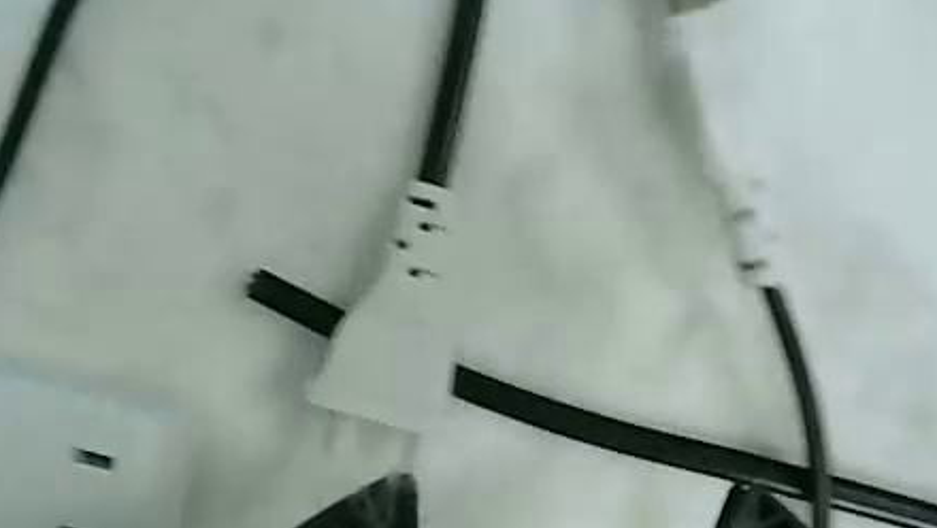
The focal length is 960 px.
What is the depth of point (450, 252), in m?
0.154
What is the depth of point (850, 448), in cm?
15.4
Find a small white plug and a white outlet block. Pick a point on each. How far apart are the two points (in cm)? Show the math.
Small white plug: pixel (386, 375), depth ≈ 15.5 cm
White outlet block: pixel (7, 460), depth ≈ 14.2 cm
Gap in the image plane ≈ 5.6 cm
Depth gap = 15.5 − 14.2 = 1.3 cm
Straight-line distance = √(gap in the image plane² + depth gap²) = √(5.6² + 1.3²) = 5.7 cm
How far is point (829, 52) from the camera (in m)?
0.150
